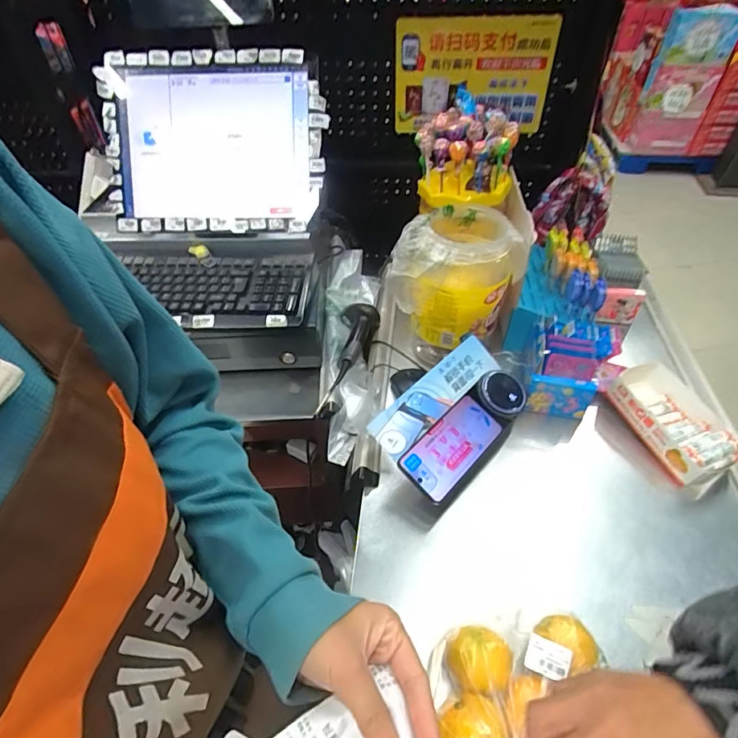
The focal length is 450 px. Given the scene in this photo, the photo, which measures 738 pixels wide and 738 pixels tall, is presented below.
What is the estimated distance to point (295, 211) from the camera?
28.70 inches

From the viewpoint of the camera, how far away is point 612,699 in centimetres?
27.1

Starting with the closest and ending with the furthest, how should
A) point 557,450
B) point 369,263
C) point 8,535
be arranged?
1. point 8,535
2. point 557,450
3. point 369,263

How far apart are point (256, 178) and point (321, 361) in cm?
31.8

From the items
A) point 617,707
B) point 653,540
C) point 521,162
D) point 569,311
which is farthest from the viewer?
point 521,162

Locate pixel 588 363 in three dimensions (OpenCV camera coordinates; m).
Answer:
(0.302, -0.007, 0.617)

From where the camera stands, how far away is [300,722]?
263 millimetres

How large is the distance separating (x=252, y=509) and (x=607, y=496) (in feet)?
1.664

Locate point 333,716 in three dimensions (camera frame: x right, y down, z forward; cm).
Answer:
(-2.1, 20.4, 26.3)

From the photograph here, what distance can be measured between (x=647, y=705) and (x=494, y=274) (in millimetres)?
541

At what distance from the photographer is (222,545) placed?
30.8 centimetres

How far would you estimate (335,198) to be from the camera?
113.7cm

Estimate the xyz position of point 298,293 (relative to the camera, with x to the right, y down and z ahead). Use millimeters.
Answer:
(-112, -120, 712)

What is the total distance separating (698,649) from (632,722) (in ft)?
0.230

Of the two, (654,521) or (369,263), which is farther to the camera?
(369,263)

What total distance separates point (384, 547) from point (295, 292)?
402 mm

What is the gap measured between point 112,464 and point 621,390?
2.176 ft

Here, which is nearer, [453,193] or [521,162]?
[453,193]

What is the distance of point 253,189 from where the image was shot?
2.404 ft

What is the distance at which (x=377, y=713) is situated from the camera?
0.253 meters

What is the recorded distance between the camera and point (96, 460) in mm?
214

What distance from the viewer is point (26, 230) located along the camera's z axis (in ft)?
0.669
